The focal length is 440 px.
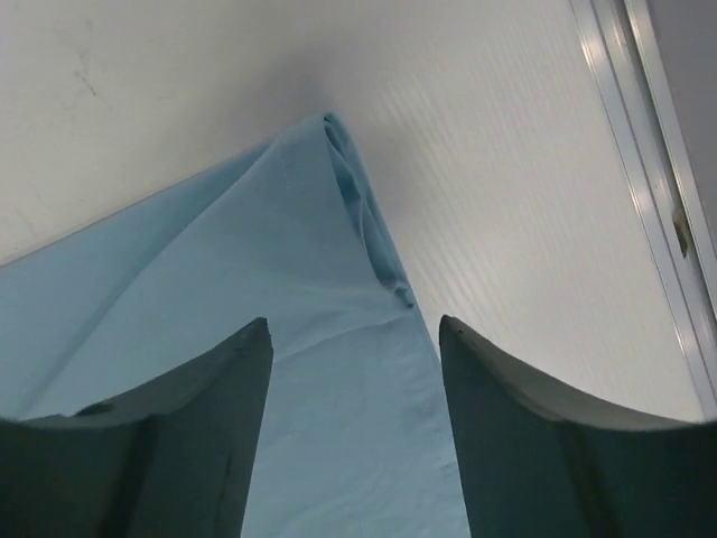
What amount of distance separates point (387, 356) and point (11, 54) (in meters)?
0.228

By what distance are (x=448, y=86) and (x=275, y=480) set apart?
24.5 centimetres

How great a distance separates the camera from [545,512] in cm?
6.9

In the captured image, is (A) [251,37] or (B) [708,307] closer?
(A) [251,37]

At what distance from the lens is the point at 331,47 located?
0.638 feet

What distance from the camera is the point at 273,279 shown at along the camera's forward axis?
22.5 centimetres

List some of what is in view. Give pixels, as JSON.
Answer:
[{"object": "metal frame rail", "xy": [644, 168]}]

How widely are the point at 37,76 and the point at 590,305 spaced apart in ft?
0.973

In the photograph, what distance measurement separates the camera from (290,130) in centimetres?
20.3

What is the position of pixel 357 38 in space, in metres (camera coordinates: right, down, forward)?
(0.000, -0.105, 0.193)

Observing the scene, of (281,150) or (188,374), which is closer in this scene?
(188,374)

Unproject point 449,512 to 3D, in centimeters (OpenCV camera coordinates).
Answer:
(5.9, 15.5, 27.7)

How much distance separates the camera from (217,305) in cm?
23.0

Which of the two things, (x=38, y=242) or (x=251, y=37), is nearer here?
(x=251, y=37)

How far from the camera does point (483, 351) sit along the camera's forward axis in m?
0.108

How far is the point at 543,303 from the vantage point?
0.232 m

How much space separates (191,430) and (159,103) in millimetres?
176

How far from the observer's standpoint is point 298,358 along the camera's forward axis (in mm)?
239
